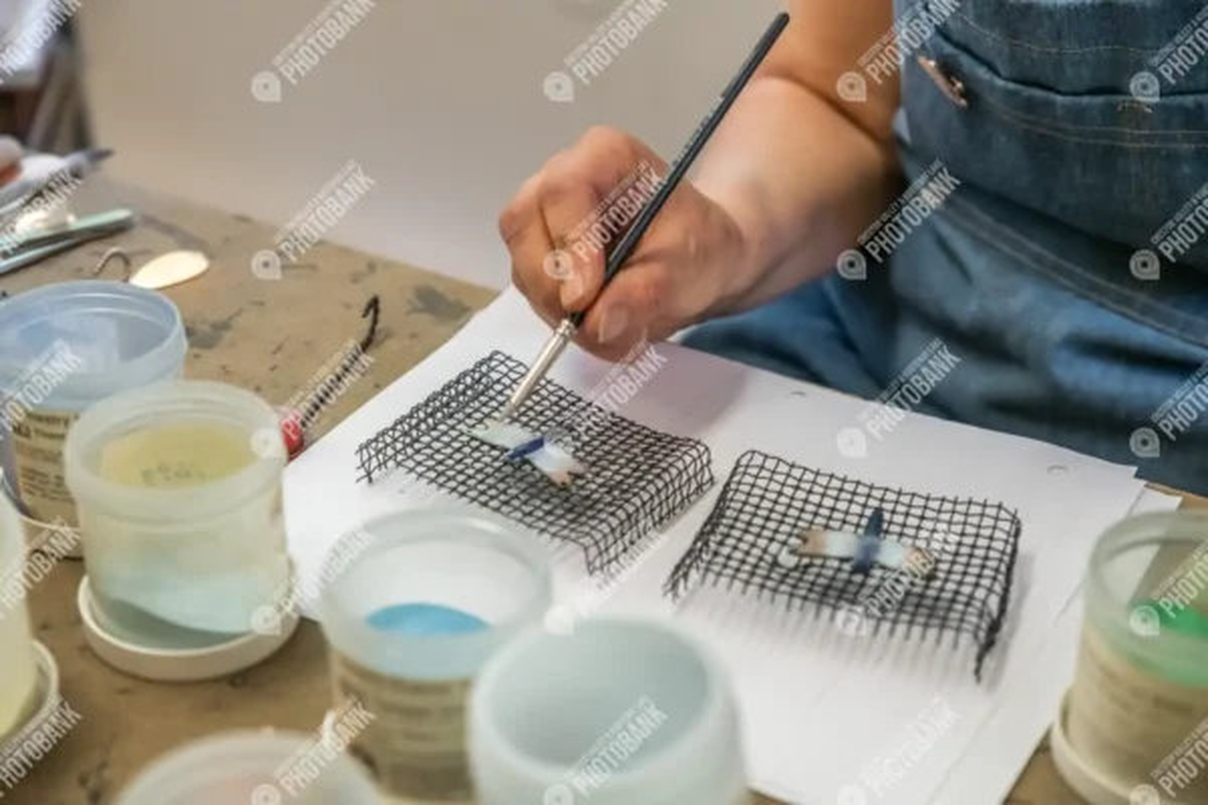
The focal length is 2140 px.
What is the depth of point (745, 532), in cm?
67.9
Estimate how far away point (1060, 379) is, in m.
0.754
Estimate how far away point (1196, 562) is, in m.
0.591
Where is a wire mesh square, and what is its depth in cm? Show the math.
Pixel: (522, 490)
Edges: (385, 429), (695, 498)
Size in the image = √((695 - 385)² + (498 - 429)²) = 318 px
Real size ≈ 10.5 cm
Depth = focal length · real size / size in the image = 2140 · 10.5 / 318 = 70.7 cm
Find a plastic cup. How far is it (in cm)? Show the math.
Pixel: (180, 512)
Edges: (170, 383), (192, 649)
Size in the image = √((192 - 170)² + (649 - 383)²) = 267 px
Real size ≈ 7.8 cm
Depth = focal length · real size / size in the image = 2140 · 7.8 / 267 = 62.5 cm
